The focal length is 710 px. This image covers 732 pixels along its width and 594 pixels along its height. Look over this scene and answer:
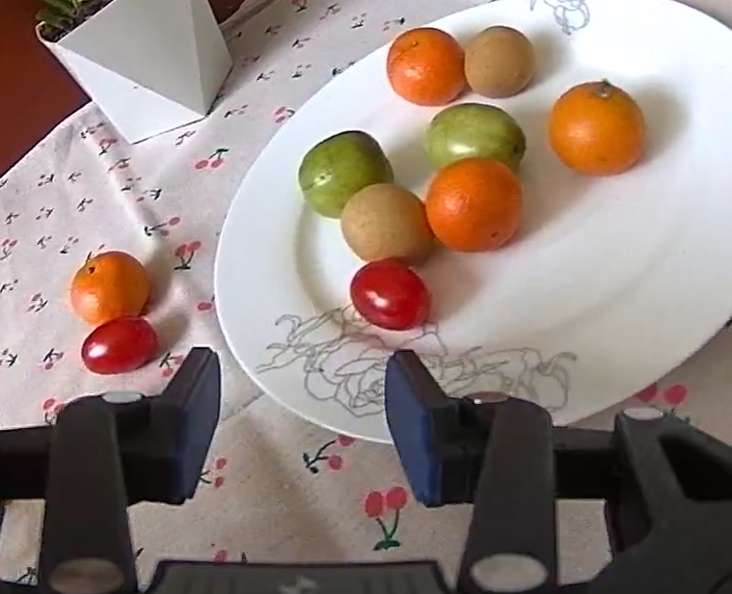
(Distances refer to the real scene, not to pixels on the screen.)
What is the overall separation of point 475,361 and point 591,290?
0.127ft

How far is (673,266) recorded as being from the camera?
0.184 meters

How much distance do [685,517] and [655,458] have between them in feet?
0.043

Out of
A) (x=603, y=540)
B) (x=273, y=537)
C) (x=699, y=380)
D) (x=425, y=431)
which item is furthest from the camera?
(x=273, y=537)

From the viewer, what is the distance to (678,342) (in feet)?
0.544

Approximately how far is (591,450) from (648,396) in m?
0.097

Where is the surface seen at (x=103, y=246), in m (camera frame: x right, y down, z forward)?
(-0.125, -0.022, 0.327)

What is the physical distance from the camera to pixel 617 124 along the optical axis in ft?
0.674

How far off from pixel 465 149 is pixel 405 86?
0.057m

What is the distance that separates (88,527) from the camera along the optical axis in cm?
6.6

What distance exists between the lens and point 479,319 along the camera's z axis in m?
0.209

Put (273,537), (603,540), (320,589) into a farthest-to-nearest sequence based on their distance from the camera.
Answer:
(273,537), (603,540), (320,589)

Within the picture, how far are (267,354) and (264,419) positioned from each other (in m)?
0.021

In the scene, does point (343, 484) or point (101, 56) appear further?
point (101, 56)

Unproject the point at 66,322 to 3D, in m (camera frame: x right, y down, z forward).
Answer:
(-0.133, 0.014, 0.302)

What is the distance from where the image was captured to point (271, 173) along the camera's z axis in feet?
0.937

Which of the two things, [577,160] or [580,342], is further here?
[577,160]

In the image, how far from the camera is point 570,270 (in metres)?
0.206

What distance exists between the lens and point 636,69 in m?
0.241

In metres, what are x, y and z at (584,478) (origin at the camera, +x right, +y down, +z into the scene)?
(0.029, 0.025, 0.092)

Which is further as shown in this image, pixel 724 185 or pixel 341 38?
pixel 341 38

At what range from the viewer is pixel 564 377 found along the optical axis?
175mm

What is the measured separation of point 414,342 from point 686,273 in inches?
3.20
